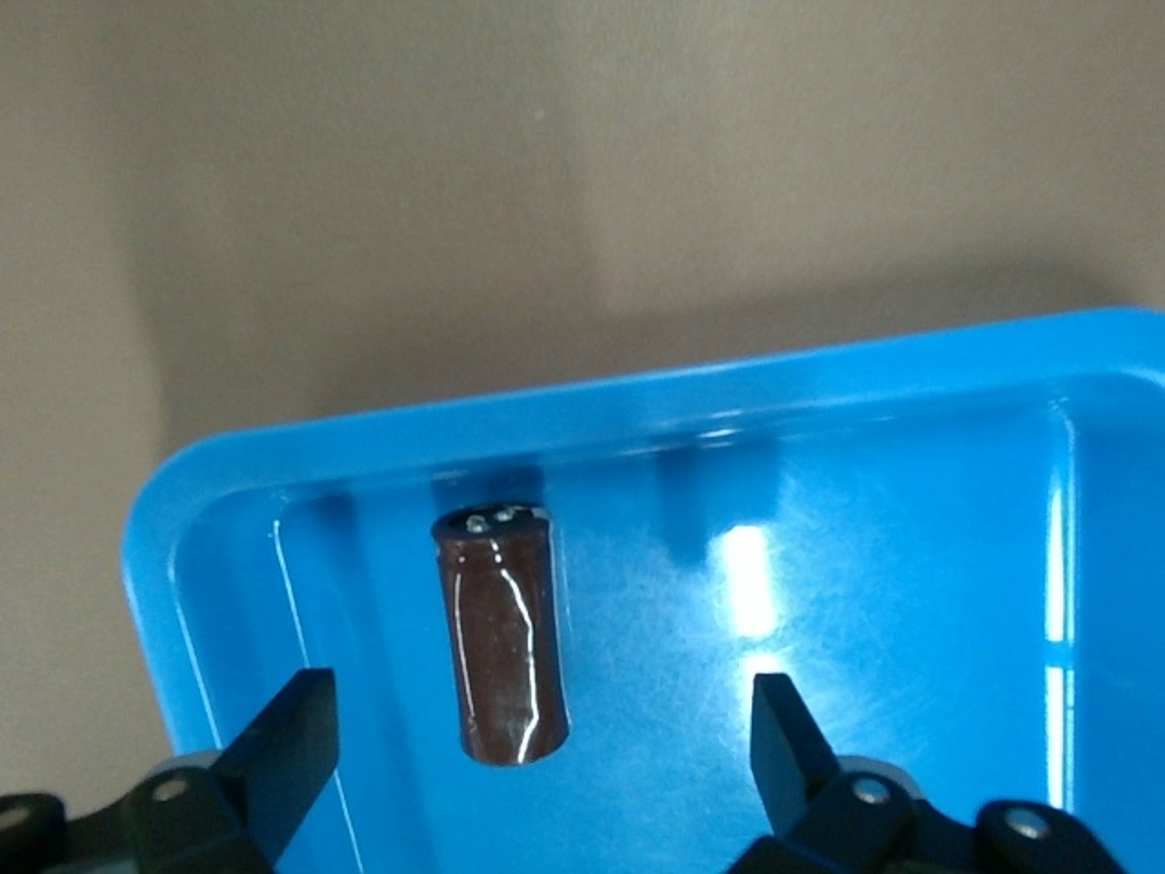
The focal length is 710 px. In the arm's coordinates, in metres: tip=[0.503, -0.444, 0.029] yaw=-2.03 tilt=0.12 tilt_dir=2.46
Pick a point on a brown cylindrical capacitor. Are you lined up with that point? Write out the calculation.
Brown cylindrical capacitor: at (501, 630)
Going straight down, the gripper lands at: (547, 688)
Offset right in the picture ≈ -0.009 m
Offset up in the picture ≈ 0.017 m
Picture right, in the arm's axes = (cos(yaw), sin(yaw)) = (cos(-2.03), sin(-2.03)) = (-0.443, -0.896)
Picture up, in the arm's axes = (-sin(yaw), cos(yaw)) = (0.896, -0.443)
Move = offset right × picture right + offset up × picture up = -0.009 × (-0.443, -0.896) + 0.017 × (0.896, -0.443) = (0.019, 0.001) m
Goal = tip + move = (0.503, -0.444) + (0.019, 0.001) = (0.522, -0.443) m
Length of the move = √(0.019² + 0.001²) = 0.019 m
Lined up (within 0.02 m)? 0.019 < 0.02, so yes
